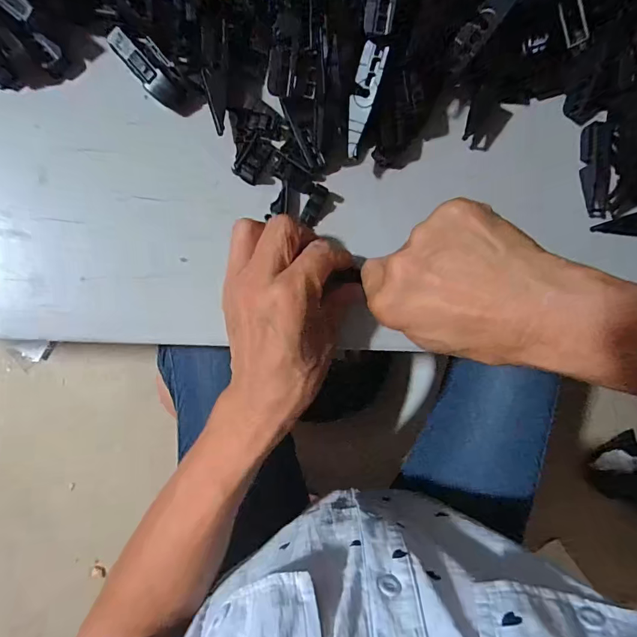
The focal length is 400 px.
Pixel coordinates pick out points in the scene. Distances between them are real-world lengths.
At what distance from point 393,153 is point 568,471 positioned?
33.5 centimetres

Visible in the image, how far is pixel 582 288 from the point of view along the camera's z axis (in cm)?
18.1

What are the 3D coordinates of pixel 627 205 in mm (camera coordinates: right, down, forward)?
(239, -87, 312)

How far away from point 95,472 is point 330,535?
68.7cm

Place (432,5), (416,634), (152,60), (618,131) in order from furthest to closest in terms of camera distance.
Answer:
(618,131) → (152,60) → (432,5) → (416,634)

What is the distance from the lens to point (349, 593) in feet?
0.742

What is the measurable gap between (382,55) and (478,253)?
0.135 meters

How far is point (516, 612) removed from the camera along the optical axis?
20.4 cm

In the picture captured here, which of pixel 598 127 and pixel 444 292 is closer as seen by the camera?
pixel 444 292

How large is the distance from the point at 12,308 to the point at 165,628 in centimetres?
23.4

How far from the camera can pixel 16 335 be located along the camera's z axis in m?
0.271

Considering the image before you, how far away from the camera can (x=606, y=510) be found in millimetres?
346

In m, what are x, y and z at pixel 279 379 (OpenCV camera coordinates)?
(-0.023, 0.035, 0.233)

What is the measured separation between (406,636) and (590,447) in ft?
0.857

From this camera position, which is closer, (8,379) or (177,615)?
(177,615)

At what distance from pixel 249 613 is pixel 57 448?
0.722 m

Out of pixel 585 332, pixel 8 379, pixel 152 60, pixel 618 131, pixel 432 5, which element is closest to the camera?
pixel 585 332

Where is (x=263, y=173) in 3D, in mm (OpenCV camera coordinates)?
(-37, -98, 272)

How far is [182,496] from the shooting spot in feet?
0.847

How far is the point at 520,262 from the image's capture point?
194 mm

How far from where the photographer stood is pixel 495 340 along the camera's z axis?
0.200 m

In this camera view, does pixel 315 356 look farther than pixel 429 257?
Yes

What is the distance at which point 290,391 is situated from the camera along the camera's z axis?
235mm
